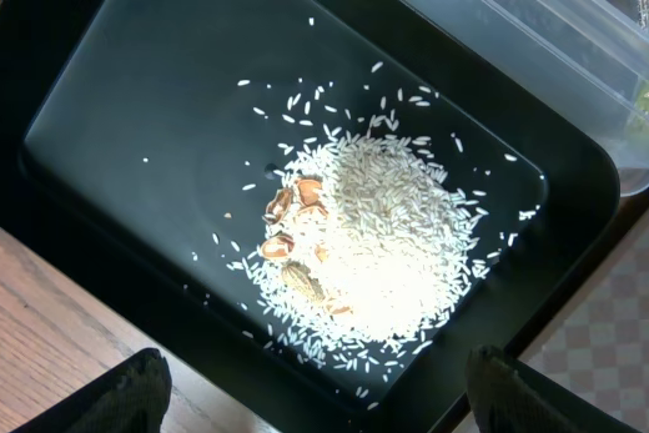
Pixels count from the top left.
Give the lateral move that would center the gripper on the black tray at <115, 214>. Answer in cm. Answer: Should be 11.0 centimeters left.
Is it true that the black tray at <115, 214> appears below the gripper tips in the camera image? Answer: No.
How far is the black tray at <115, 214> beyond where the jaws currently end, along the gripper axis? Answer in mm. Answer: Around 134 millimeters forward.
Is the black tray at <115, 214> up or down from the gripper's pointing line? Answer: Move the gripper down.
